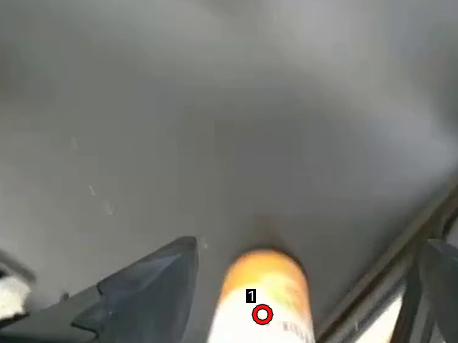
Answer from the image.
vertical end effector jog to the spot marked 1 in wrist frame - down: 9.5 centimetres
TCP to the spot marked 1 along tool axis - 8.9 centimetres
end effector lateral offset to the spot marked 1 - left: 1.8 centimetres
